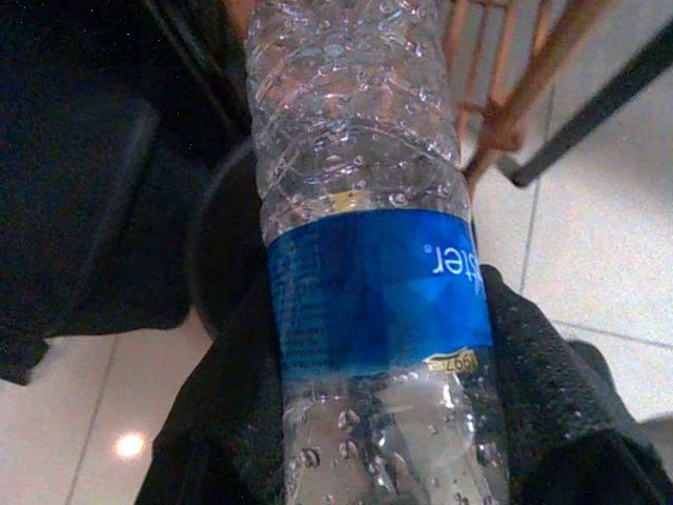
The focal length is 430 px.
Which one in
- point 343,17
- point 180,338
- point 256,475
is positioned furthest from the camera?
point 180,338

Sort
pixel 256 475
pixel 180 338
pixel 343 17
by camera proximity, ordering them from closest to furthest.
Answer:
pixel 256 475
pixel 343 17
pixel 180 338

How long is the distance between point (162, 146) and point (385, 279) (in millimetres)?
412

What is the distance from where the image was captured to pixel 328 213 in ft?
0.231

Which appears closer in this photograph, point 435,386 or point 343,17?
point 435,386

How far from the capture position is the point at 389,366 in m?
0.063

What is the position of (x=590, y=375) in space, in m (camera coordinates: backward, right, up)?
(-0.062, 0.037, -0.018)

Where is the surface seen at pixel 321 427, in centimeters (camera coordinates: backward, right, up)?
(-6.6, -0.3, -2.7)

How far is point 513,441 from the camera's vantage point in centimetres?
6.5

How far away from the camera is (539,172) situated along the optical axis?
1.827ft

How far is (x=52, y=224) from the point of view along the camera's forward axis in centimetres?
37.0

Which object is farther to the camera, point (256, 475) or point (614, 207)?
point (614, 207)

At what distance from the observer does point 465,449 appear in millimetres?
63

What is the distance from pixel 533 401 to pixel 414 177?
0.040 meters

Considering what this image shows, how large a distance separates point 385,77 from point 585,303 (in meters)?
0.586

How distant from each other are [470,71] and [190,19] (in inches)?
16.26

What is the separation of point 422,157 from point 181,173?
16.54 inches

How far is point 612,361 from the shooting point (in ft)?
1.801

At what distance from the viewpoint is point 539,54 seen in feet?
0.827

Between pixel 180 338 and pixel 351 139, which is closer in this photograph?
pixel 351 139

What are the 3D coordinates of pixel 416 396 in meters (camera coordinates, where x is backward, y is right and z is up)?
(-0.063, 0.011, -0.021)

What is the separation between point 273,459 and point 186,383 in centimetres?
1.8

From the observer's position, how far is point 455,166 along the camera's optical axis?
3.34 inches
